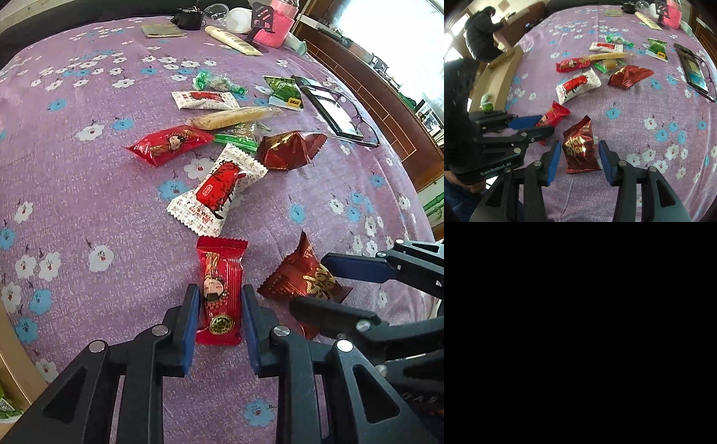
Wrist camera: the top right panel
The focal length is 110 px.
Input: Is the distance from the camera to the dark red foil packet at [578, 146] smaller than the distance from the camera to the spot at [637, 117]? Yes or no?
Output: Yes.
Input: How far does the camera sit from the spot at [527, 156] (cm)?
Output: 15.3
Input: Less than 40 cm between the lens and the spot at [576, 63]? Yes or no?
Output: Yes.
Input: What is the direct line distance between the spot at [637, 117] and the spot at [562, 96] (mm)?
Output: 120
